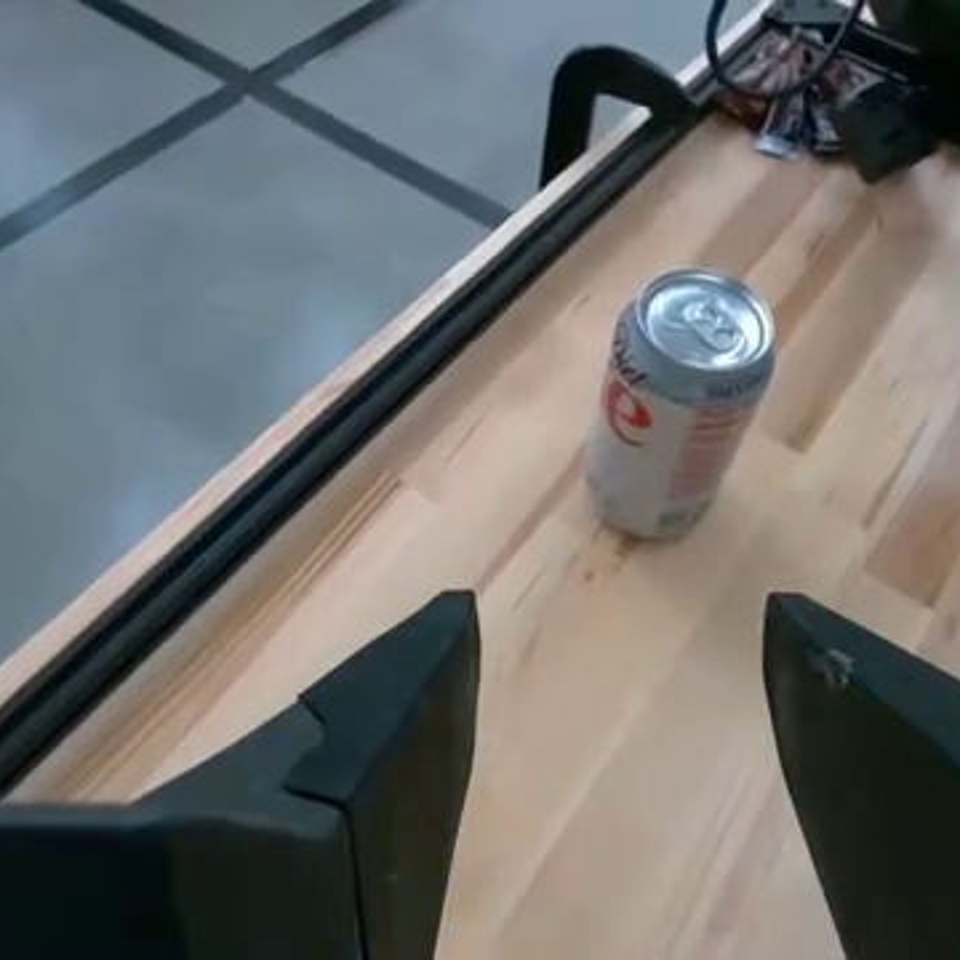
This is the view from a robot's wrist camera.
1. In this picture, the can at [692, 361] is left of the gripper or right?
right
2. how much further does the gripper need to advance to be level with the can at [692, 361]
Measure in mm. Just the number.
226
